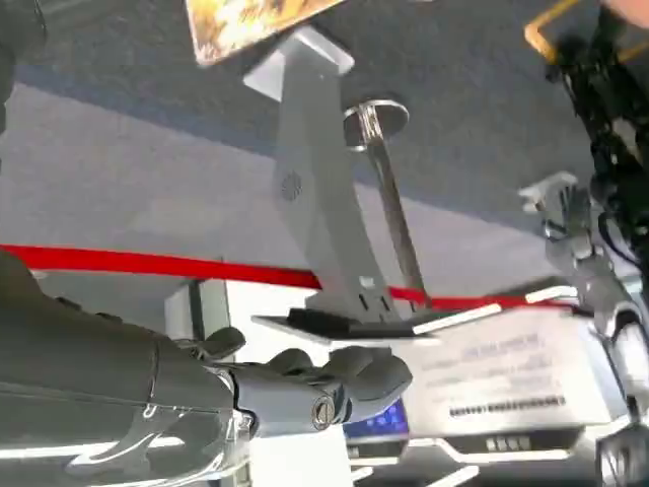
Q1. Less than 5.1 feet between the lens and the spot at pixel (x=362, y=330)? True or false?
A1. true

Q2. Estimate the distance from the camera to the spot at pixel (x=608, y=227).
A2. about 6 feet

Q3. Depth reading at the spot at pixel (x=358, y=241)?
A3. about 4 feet

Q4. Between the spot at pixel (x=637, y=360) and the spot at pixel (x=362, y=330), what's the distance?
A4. about 3 feet

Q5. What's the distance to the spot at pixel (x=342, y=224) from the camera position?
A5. about 4 feet

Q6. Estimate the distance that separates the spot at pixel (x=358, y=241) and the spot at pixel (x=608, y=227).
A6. about 3 feet

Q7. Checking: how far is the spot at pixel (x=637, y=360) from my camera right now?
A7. about 5 feet

